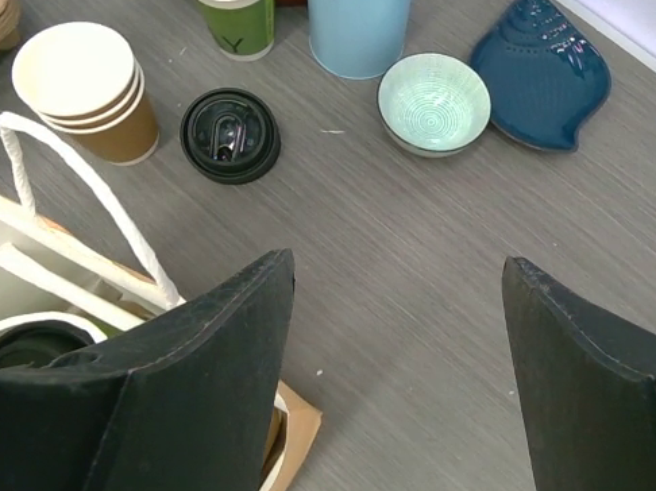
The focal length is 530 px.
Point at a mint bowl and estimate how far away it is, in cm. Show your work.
Position in the image: (432, 99)
Edge pixels: (394, 66), (472, 144)
Size in the image = sqrt((472 - 394)^2 + (144 - 66)^2) = 110 px
Physical size ≈ 11.1 cm
Depth = focal length * physical size / size in the image = 530 * 11.1 / 110 = 53.5 cm
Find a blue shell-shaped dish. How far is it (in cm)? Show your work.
Position in the image: (545, 77)
Edge pixels: (490, 31), (582, 123)
Size in the image = sqrt((582 - 490)^2 + (123 - 31)^2) = 130 px
Physical size ≈ 14.5 cm
Depth = focal length * physical size / size in the image = 530 * 14.5 / 130 = 59.1 cm
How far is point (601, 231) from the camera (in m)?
0.55
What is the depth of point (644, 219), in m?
0.56
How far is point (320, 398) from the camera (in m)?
0.46
